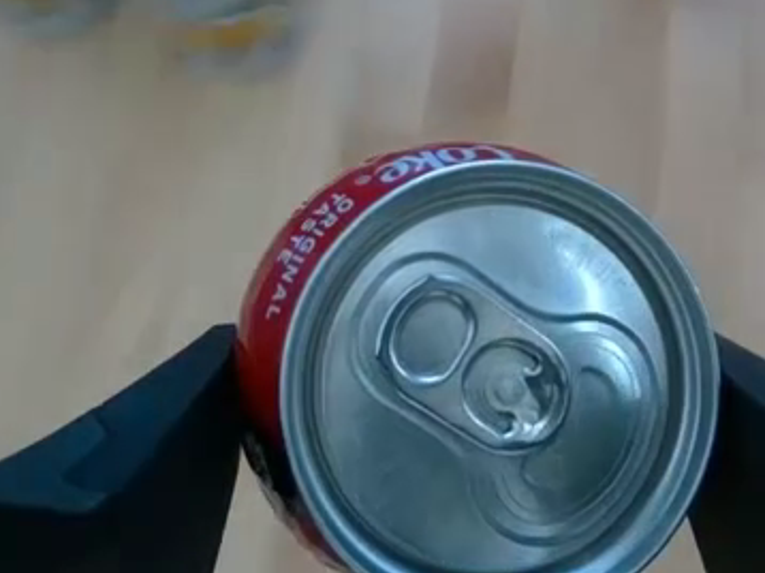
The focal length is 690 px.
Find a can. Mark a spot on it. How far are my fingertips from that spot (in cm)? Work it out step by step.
Where the fingertips would meet: at (429, 355), depth ≈ 11.0 cm
Can: at (479, 364), depth ≈ 8.2 cm
Ahead = object depth − fingertip depth = 8.2 − 11.0 = -2.8 cm
Right of the fingertips ≈ 0.3 cm
Down from the fingertips ≈ -0.4 cm
Distance = √(ahead² + right² + down²) = √((-2.8)² + 0.3² + (-0.4)²) = 2.8 cm
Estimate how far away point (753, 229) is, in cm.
40.2
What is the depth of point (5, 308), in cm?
38.6
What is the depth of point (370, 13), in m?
0.42
